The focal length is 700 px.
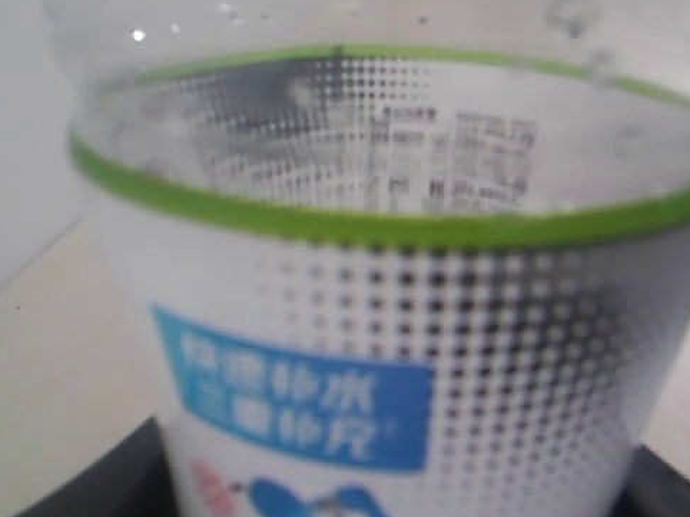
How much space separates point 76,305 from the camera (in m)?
0.377

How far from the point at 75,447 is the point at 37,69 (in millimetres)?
202

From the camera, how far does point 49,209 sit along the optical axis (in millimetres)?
408

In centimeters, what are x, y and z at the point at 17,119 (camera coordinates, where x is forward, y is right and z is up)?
(37.4, -16.7, 7.1)

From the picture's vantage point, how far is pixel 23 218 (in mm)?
394

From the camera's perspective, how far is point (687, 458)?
195 millimetres

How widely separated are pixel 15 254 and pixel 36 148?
5.8cm

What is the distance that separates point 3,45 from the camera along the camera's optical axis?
13.98 inches

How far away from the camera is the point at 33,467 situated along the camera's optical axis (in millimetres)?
280

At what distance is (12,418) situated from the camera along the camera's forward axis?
31.0cm

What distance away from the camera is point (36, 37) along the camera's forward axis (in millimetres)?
368

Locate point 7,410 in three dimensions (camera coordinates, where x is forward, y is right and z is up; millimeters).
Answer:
(317, -145, -65)

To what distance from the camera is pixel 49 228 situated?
0.411m

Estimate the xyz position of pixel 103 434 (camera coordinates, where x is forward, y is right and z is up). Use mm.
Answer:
(283, -94, -68)
